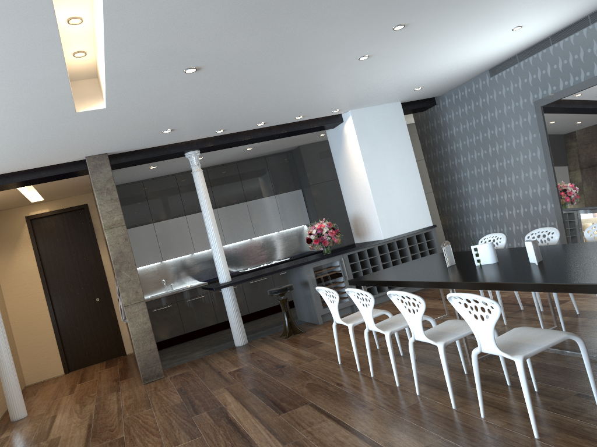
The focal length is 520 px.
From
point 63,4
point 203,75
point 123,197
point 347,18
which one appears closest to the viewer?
point 63,4

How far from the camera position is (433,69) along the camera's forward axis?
6736 mm

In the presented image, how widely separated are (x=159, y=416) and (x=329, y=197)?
6.03 m

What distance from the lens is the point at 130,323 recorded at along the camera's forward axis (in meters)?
6.57

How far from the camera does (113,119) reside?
5.33m

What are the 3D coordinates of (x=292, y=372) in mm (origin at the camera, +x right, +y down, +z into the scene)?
(-63, 1544, 5360)

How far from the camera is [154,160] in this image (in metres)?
7.44

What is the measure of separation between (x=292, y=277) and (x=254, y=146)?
2445mm

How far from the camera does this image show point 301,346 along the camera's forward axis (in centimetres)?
641

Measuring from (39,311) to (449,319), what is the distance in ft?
22.5

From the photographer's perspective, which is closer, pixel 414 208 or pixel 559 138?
pixel 559 138

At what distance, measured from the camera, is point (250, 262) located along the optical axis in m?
10.3

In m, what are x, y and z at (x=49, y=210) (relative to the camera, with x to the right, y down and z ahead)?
(-4.35, -0.23, 9.05)

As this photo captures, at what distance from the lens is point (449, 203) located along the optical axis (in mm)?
9164

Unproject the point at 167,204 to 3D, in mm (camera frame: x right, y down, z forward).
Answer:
(-2418, -359, 9511)

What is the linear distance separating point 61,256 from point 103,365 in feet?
6.74

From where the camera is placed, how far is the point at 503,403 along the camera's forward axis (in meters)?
3.34

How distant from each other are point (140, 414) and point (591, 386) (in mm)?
4125

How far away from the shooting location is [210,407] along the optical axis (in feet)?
16.0

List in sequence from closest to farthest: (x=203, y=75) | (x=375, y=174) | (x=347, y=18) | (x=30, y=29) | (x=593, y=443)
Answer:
(x=593, y=443), (x=30, y=29), (x=347, y=18), (x=203, y=75), (x=375, y=174)

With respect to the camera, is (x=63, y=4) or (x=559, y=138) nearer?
(x=63, y=4)

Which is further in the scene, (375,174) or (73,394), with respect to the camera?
(375,174)

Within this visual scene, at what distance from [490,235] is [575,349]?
6.47 ft
